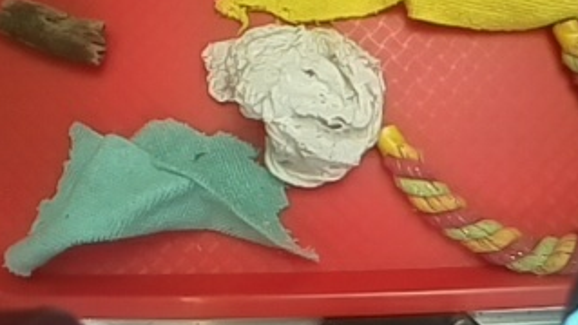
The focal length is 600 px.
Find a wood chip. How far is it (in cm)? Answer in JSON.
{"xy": [49, 31], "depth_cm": 27.9}
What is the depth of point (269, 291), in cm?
27.3
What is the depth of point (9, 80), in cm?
29.2
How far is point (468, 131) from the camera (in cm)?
28.7
